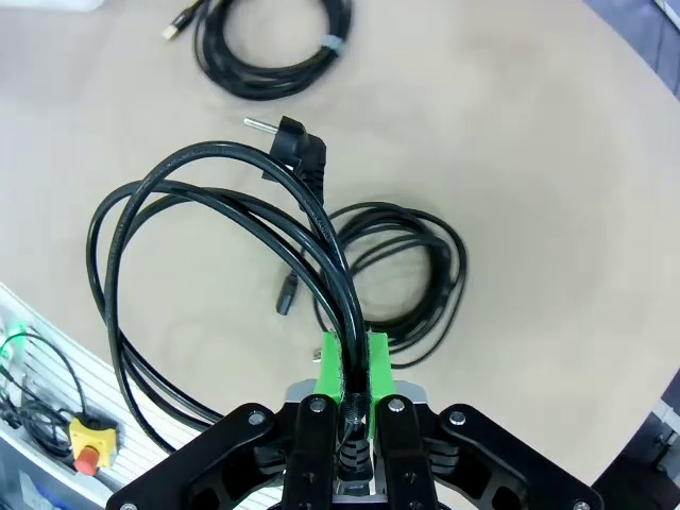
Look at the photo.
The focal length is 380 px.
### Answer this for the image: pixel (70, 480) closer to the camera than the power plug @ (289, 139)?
No.

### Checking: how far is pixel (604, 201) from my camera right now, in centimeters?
33 cm.

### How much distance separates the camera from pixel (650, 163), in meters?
0.32 m.

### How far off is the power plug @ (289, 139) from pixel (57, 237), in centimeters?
33 cm.

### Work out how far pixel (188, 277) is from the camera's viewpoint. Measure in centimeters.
34 cm.

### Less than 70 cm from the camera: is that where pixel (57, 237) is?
Yes.

